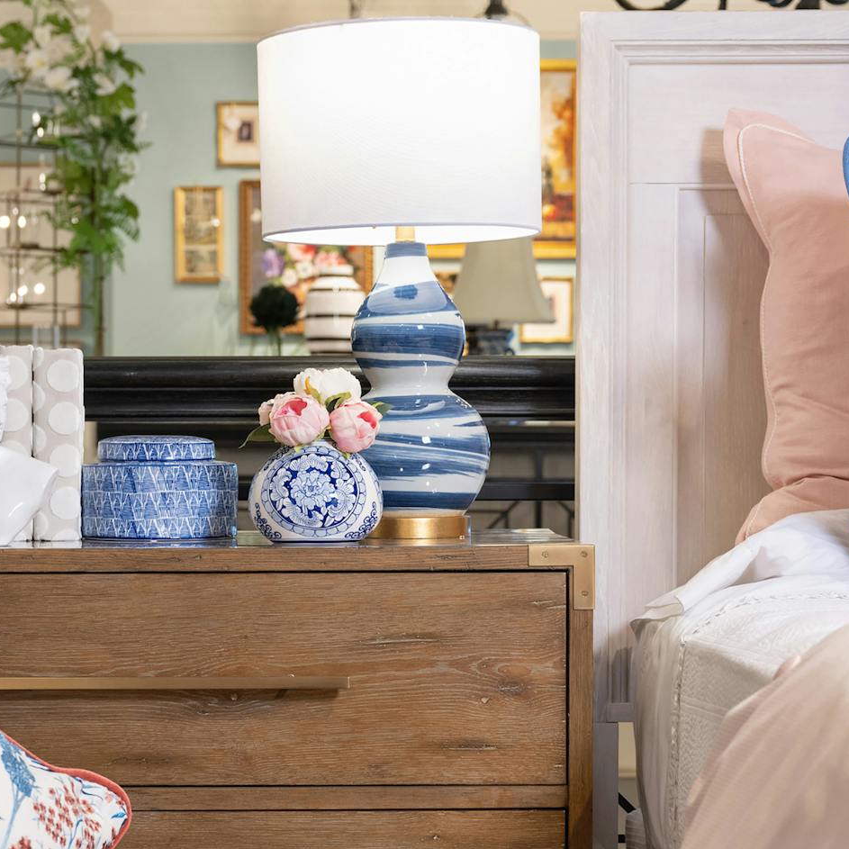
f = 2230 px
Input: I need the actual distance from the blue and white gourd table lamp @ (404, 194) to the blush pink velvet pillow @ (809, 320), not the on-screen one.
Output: approximately 0.62 m
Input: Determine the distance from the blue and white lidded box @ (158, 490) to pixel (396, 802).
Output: approximately 0.53 m
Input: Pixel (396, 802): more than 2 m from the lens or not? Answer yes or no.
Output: yes
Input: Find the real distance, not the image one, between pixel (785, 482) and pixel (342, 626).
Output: approximately 0.73 m
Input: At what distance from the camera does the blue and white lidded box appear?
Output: approximately 3.03 m
